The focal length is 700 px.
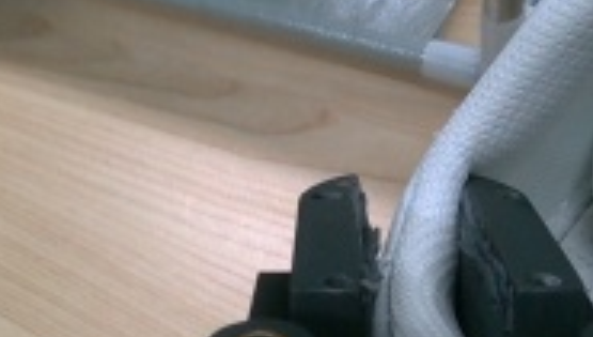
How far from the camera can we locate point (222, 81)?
0.230 meters

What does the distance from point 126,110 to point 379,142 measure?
0.286ft

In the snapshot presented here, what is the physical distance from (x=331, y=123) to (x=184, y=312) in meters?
0.070

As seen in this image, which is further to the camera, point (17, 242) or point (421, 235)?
point (17, 242)

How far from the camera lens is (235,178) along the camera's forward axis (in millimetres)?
212

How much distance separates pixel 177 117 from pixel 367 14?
69mm

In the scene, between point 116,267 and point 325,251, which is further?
point 116,267

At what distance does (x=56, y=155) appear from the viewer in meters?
0.236

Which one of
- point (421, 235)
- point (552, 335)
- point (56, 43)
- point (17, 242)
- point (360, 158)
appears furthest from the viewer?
point (56, 43)

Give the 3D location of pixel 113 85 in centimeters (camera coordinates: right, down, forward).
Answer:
(-6.1, -2.8, 24.3)

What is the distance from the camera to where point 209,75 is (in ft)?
0.765

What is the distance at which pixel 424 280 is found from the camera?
90 mm

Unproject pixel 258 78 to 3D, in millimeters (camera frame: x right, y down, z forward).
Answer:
(-12, -29, 227)

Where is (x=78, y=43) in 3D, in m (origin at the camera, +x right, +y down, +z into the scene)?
(-0.077, -0.044, 0.257)

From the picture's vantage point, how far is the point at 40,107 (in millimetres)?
248

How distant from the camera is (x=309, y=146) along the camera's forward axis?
8.26 inches

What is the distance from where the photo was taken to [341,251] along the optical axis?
0.086 m

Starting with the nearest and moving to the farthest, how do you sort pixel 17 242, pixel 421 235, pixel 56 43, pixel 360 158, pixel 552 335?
pixel 552 335
pixel 421 235
pixel 360 158
pixel 17 242
pixel 56 43

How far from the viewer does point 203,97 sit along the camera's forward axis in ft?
0.754

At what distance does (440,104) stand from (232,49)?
2.91 inches

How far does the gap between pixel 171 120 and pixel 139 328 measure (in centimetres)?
6.8

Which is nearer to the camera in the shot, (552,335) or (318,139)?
(552,335)

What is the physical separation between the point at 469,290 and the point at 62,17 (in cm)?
21.9
